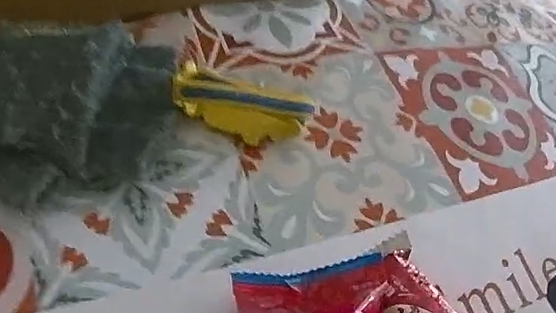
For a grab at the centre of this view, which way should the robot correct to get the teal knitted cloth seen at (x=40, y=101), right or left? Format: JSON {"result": "left"}
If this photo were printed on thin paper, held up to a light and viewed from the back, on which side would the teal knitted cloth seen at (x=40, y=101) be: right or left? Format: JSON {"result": "right"}
